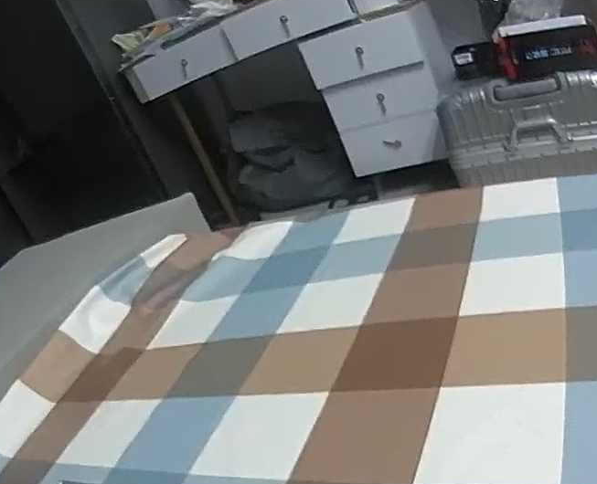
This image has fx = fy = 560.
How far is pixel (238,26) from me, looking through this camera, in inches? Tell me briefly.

Pixel (238,26) has a depth from the camera of 64.3in.

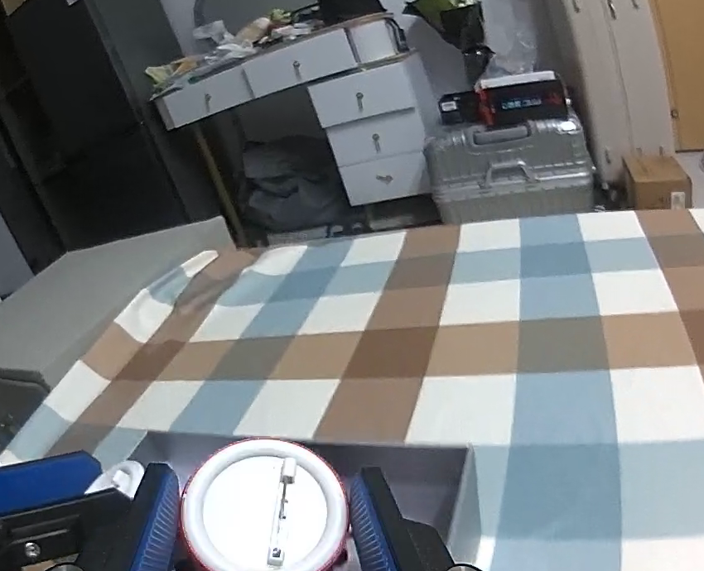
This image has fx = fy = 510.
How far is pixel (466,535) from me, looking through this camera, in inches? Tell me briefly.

Pixel (466,535) has a depth from the camera of 7.3in.

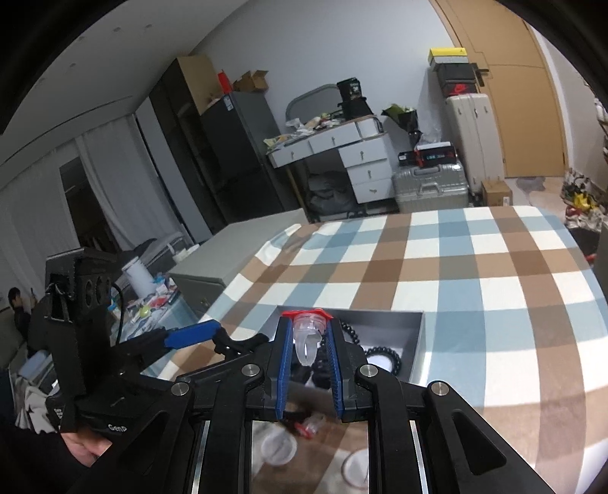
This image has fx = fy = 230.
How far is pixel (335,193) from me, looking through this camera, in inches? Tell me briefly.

Pixel (335,193) has a depth from the camera of 76.9in.

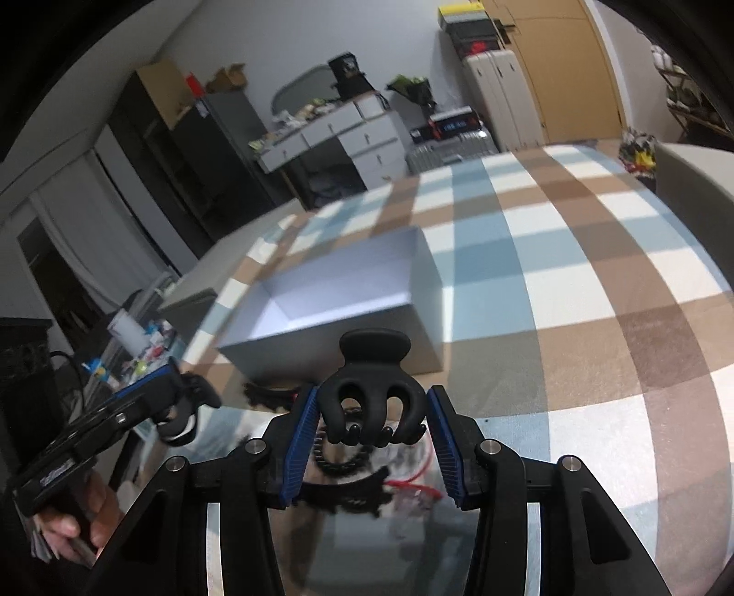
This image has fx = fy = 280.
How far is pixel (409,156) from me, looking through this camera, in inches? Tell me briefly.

Pixel (409,156) has a depth from the camera of 50.3in.

